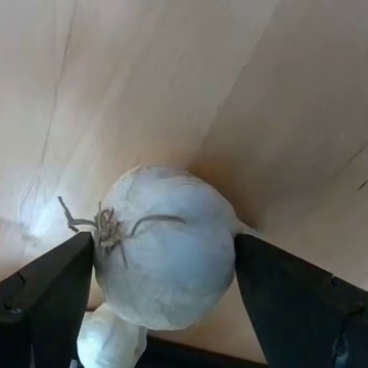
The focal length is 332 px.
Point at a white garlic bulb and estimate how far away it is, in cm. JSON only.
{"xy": [165, 248], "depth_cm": 9.1}
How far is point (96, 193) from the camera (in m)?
0.120
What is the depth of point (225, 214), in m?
0.102
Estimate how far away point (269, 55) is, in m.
0.086
